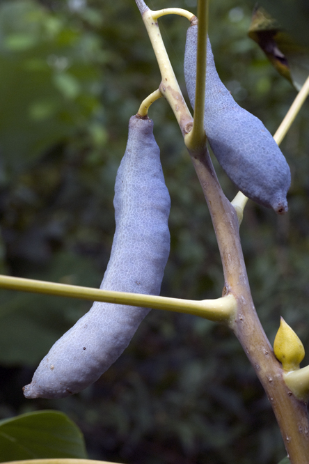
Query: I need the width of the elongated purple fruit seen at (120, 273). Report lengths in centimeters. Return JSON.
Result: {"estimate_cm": 1.8}
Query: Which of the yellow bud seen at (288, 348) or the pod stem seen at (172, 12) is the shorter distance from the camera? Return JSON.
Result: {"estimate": "yellow bud"}
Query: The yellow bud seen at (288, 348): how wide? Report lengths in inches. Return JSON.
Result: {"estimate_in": 0.4}
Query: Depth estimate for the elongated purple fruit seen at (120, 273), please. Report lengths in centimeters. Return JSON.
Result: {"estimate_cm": 23.9}
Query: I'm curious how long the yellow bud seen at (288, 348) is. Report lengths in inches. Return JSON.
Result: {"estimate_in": 0.7}
